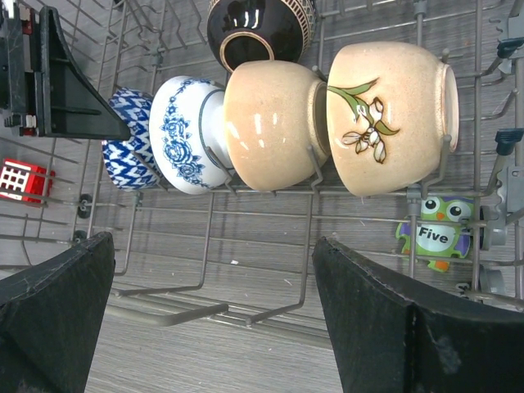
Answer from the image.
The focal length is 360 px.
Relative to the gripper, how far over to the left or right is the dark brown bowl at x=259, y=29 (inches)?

1.5 in to the right

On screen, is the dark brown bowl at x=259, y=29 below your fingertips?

no

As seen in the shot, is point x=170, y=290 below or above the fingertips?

below

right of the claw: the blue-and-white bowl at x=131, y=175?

no

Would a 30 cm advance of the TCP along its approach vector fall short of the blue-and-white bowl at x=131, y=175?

no

